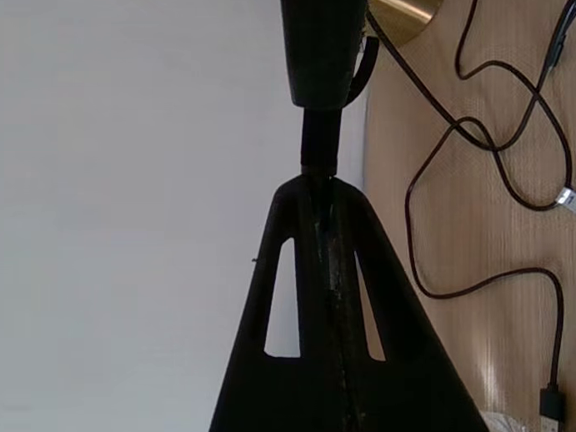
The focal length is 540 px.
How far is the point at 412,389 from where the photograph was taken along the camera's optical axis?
0.253 ft

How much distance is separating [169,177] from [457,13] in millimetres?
286

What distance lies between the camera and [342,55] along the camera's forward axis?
10.7 cm

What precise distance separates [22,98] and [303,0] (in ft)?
1.242

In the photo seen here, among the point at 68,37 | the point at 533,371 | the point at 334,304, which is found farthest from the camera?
the point at 68,37

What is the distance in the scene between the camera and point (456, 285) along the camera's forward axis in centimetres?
41.4

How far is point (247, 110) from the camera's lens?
500mm

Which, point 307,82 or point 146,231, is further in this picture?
point 146,231

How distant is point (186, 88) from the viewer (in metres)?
0.475

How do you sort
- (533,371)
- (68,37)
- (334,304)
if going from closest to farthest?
(334,304) < (533,371) < (68,37)

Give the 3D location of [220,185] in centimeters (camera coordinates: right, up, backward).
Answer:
(-6.0, 2.7, -47.3)

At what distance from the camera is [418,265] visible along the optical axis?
1.488 feet

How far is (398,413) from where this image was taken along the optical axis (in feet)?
0.242

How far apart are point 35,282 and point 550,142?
1.231 feet

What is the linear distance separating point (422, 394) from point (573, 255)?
307mm

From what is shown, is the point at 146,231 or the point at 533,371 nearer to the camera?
the point at 533,371

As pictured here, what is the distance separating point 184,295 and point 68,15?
0.814 ft

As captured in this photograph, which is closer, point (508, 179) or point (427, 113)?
point (508, 179)

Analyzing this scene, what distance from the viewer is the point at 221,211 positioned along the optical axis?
469 millimetres

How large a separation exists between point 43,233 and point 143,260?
7.7 cm

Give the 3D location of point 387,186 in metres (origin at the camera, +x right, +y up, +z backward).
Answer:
(0.091, 0.028, -0.509)

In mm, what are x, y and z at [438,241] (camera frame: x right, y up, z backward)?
(120, -20, -440)

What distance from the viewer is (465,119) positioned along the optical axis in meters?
0.433
